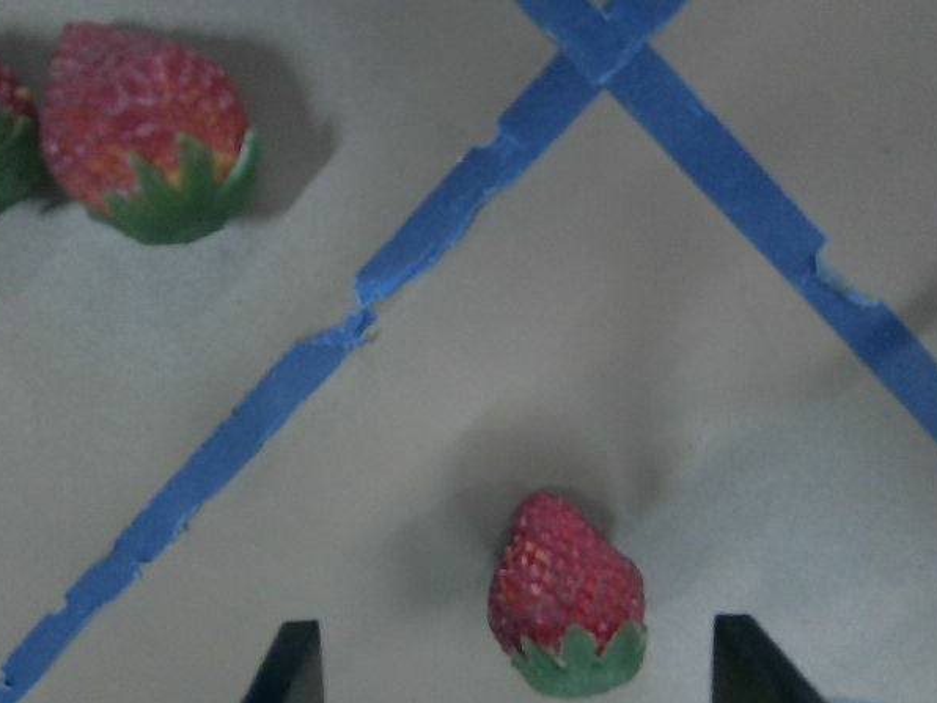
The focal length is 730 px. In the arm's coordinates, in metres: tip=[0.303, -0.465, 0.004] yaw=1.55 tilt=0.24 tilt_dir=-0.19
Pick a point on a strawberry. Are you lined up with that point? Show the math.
Strawberry: pixel (566, 601)
Where the gripper would land: (513, 643)
Offset right in the image ~ 0.010 m
Offset up in the image ~ 0.023 m
Image right, in the arm's axes = (cos(yaw), sin(yaw)) = (cos(1.55), sin(1.55)) = (0.021, 1.000)
Image up, in the arm's axes = (-sin(yaw), cos(yaw)) = (-1.000, 0.021)
Move = offset right * image right + offset up * image up = 0.010 * (0.021, 1.000) + 0.023 * (-1.000, 0.021) = (-0.023, 0.010) m
Target = tip + move = (0.303, -0.465) + (-0.023, 0.010) = (0.280, -0.455) m
Length of the move = sqrt((-0.023)**2 + 0.010**2) = 0.025 m
Lined up (within 0.02 m)? 0.025 >= 0.02, so no
